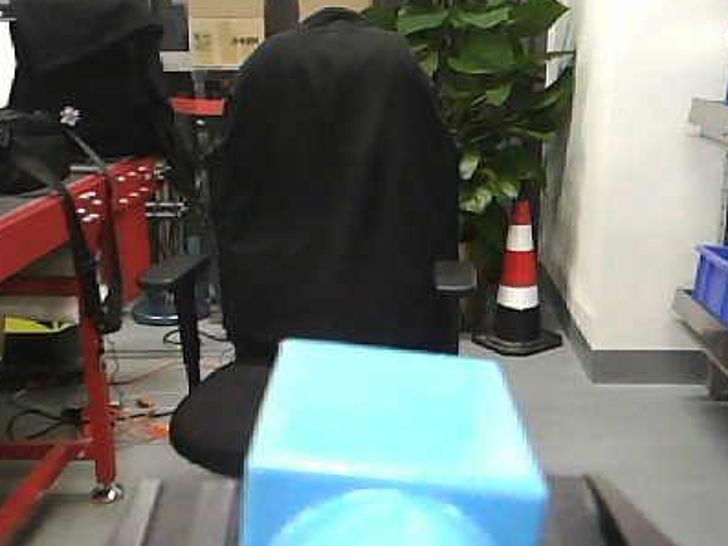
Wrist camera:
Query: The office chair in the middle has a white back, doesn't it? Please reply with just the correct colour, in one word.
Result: Black
Query: does the camera sit more than 1.3 m from the traffic cone at pixel 518,277
Result: yes
Query: Compared with the light blue block at pixel 387,493, is the plant at pixel 488,17 farther from the camera?
Result: yes
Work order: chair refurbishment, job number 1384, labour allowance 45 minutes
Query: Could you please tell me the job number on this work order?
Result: Job number 1384
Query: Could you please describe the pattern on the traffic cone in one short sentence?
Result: It has alternating red and white bands above a dark base.
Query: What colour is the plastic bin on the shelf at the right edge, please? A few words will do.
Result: Blue, slightly purplish
